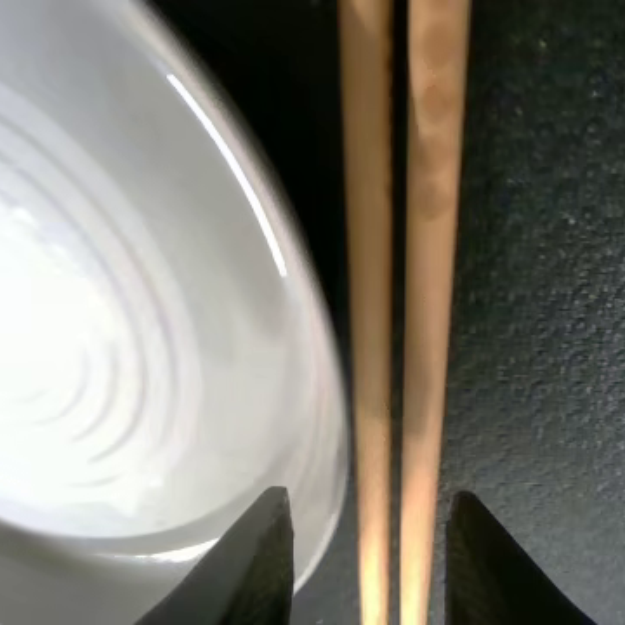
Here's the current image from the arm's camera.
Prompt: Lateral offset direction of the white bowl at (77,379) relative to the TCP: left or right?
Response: Left.

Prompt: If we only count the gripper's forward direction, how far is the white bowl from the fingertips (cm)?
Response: 4.0 centimetres.

